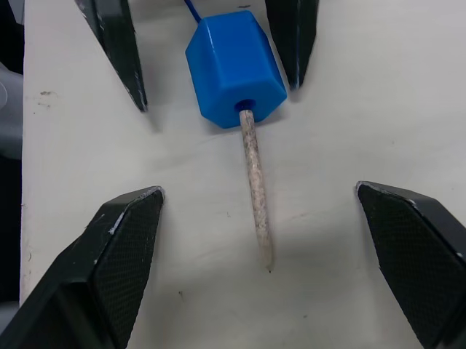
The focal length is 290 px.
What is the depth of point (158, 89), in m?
0.117
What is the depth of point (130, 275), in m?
0.073
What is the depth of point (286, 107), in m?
0.114
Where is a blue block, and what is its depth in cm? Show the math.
Position in the image: (234, 68)
Endpoints: (221, 14), (243, 103)
Size in the image = √((243 - 221)² + (103 - 14)²) = 92 px
Physical size ≈ 3.2 cm
Distance from the camera = focal length × physical size / size in the image = 290 × 3.2 / 92 = 10.1 cm
